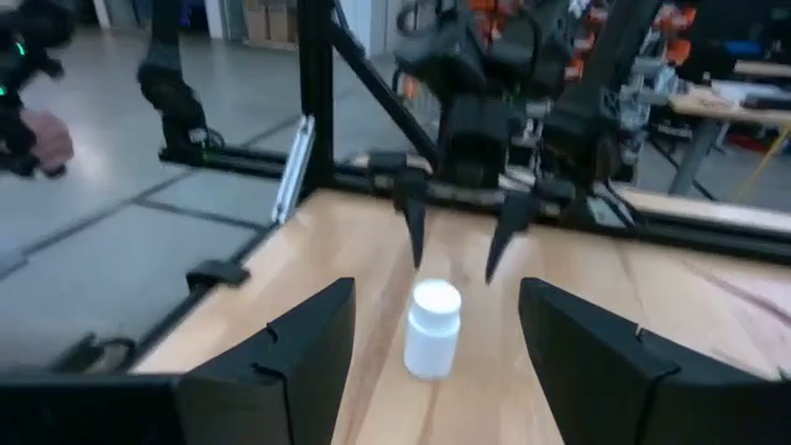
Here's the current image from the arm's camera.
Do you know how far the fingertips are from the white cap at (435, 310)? ~18.3 cm.
